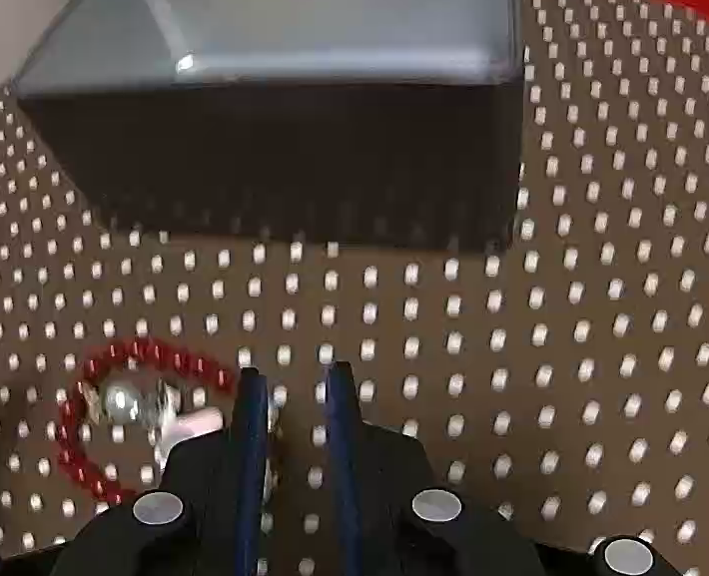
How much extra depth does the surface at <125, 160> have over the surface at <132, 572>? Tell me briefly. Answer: 10.5 cm.
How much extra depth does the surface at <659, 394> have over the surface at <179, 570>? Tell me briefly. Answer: 7.9 cm.
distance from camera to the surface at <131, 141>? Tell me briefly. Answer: 16.2 cm, roughly.
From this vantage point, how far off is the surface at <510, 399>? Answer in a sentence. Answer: It's 15.8 cm away.
